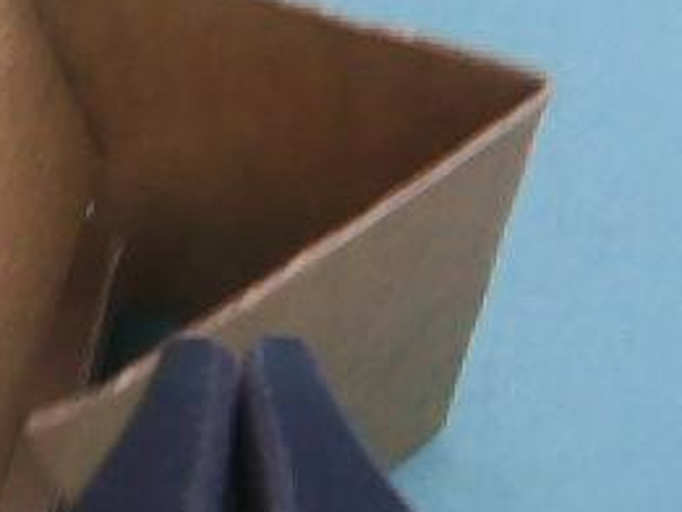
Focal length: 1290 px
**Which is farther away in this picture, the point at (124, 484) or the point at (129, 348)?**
the point at (129, 348)

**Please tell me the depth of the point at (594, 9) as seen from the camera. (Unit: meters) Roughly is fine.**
approximately 0.42m

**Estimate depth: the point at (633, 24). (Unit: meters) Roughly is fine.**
approximately 0.42m

